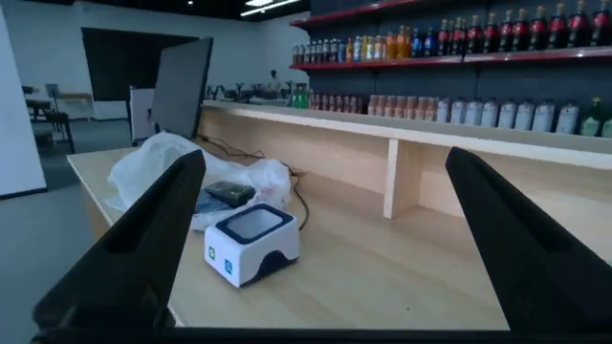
**Can you tell how far the white scanner at (251, 244) is from the camera? Answer in millimeters. A rough figure will do.**
409 millimeters

**How far away from the viewer does the desk at (382, 277) sit? Answer in millimeters. A rough figure will do.**
435 millimeters

**Give the depth of point (382, 72) relative to the camera. Answer in millimeters. A rough figure will do.**
2411 millimeters

**the dark bottle at (228, 194) or point (337, 316) nearer to camera**
Point (337, 316)

